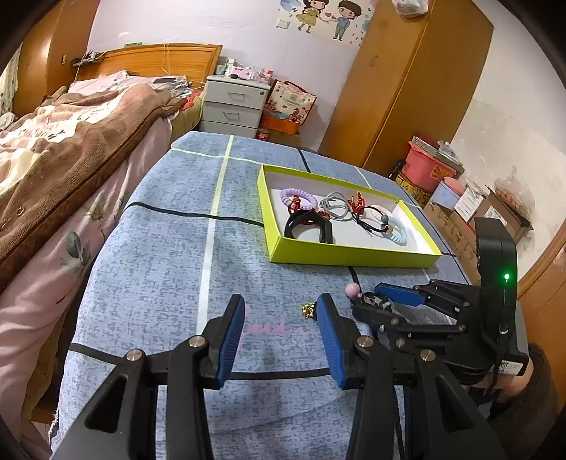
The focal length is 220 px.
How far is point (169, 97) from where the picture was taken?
3.041 feet

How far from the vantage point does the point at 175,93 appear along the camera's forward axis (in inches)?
41.14

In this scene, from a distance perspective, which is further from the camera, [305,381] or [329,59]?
[329,59]

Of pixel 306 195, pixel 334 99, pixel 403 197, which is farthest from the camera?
pixel 334 99

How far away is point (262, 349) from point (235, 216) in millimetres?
148

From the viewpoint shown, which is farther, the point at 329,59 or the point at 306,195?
the point at 329,59

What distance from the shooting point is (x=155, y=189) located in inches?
9.08

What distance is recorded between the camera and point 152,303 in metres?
0.141

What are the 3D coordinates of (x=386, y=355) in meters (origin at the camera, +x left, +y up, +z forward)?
(-0.040, -0.042, 0.067)

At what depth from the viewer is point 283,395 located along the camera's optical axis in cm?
12.3

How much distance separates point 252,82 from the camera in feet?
3.480

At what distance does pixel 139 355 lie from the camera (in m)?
0.063

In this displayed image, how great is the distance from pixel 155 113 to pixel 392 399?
0.850 m

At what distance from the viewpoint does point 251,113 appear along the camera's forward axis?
1.183m

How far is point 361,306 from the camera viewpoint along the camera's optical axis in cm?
18.8

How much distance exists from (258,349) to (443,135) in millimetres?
1518

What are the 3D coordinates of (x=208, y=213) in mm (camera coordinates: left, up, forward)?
(79, 33, 232)

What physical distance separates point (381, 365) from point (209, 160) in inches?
13.71

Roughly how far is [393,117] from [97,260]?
4.260ft

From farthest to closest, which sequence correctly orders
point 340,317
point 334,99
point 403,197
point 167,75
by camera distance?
1. point 334,99
2. point 167,75
3. point 403,197
4. point 340,317

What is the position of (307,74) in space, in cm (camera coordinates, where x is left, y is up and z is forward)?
(-22.7, 136.3, 134.9)

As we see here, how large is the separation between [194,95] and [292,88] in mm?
730

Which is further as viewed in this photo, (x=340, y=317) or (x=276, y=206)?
(x=276, y=206)
